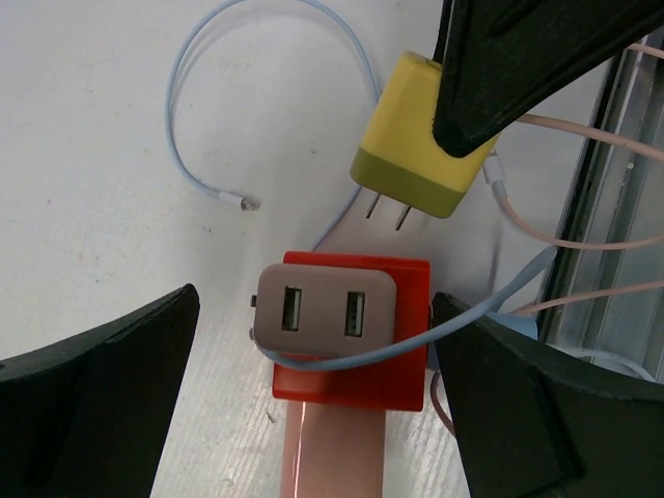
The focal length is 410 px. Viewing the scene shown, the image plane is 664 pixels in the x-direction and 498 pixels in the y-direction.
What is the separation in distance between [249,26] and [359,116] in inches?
3.55

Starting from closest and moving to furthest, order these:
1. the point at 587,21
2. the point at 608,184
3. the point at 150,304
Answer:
the point at 587,21 → the point at 150,304 → the point at 608,184

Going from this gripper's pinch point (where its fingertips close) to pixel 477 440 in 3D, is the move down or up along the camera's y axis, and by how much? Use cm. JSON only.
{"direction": "down", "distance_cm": 3.1}

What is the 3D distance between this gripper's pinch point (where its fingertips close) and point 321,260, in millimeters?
17

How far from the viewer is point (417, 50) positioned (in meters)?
0.230

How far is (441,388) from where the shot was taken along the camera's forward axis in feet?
0.680

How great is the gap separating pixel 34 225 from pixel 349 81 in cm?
20.8

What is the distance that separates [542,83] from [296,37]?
6.71 inches

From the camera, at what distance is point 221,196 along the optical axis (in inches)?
9.09

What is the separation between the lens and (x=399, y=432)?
20.6 centimetres

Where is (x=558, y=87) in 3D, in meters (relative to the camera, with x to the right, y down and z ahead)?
(0.064, -0.046, 0.112)

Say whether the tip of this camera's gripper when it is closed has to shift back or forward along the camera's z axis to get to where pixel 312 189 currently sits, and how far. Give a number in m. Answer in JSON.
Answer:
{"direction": "forward", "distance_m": 0.078}

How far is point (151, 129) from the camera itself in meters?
0.243

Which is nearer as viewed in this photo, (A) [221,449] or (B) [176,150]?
(A) [221,449]

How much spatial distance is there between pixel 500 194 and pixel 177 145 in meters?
0.186

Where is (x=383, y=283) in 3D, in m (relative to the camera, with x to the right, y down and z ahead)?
(0.015, 0.009, 0.115)

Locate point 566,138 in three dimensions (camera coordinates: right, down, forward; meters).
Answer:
(0.127, -0.061, 0.215)

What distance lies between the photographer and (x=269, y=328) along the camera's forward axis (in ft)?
0.383

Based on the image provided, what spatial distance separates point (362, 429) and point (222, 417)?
9.4 centimetres

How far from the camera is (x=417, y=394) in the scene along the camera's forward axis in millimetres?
149

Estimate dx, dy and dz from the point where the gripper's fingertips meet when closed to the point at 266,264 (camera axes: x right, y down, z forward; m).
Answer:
(-0.030, -0.011, 0.076)

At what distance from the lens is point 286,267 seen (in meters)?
0.119

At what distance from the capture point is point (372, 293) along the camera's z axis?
0.115 meters

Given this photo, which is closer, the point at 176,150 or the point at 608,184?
the point at 608,184

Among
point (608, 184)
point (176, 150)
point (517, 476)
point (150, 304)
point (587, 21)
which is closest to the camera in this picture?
point (517, 476)

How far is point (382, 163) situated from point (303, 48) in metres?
0.137

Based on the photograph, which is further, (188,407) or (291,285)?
(188,407)
